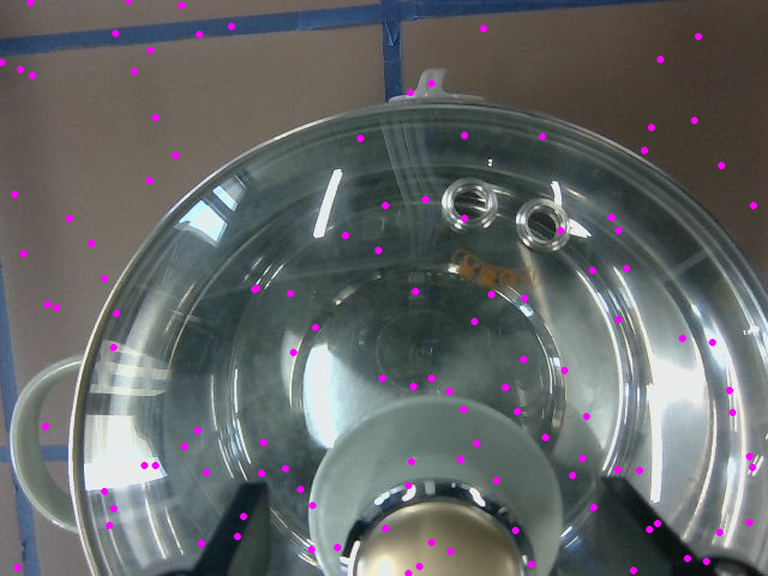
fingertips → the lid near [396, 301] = 12.6 centimetres
